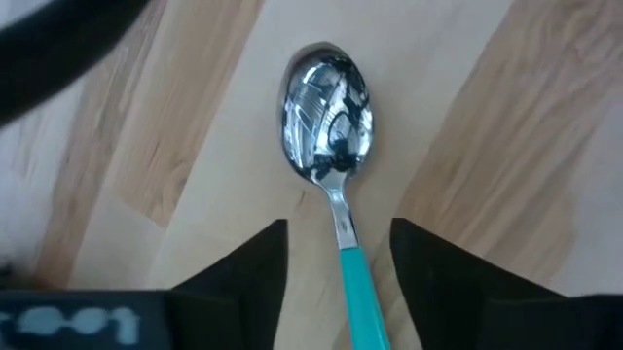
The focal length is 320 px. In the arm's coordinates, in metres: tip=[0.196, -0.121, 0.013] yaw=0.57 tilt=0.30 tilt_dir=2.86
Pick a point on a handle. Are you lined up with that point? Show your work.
Handle: pixel (355, 291)
Where the gripper would land: (349, 218)
Gap right in the picture ≈ 0.005 m
Gap up in the picture ≈ -0.024 m
Picture right, in the arm's axes = (cos(yaw), sin(yaw)) = (cos(0.57), sin(0.57)) = (0.842, 0.540)
Picture up, in the arm's axes = (-sin(yaw), cos(yaw)) = (-0.540, 0.842)
Move = gap right * picture right + gap up * picture up = 0.005 * (0.842, 0.540) + (-0.024) * (-0.540, 0.842) = (0.017, -0.018) m
Goal = tip + move = (0.196, -0.121) + (0.017, -0.018) = (0.213, -0.139) m
Distance to move = sqrt(0.017^2 + (-0.018)^2) = 0.025 m
Lined up (within 0.02 m)? 0.025 >= 0.02, so no
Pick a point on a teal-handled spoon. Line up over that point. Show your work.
Teal-handled spoon: pixel (331, 107)
Where the gripper would land: (349, 218)
Gap right in the picture ≈ -0.007 m
Gap up in the picture ≈ 0.045 m
Picture right, in the arm's axes = (cos(yaw), sin(yaw)) = (cos(0.57), sin(0.57)) = (0.842, 0.540)
Picture up, in the arm's axes = (-sin(yaw), cos(yaw)) = (-0.540, 0.842)
Move = gap right * picture right + gap up * picture up = -0.007 * (0.842, 0.540) + 0.045 * (-0.540, 0.842) = (-0.030, 0.034) m
Goal = tip + move = (0.196, -0.121) + (-0.030, 0.034) = (0.166, -0.087) m
Distance to move = sqrt((-0.030)^2 + 0.034^2) = 0.045 m
Already lined up (within 0.02 m)? 0.045 >= 0.02, so no
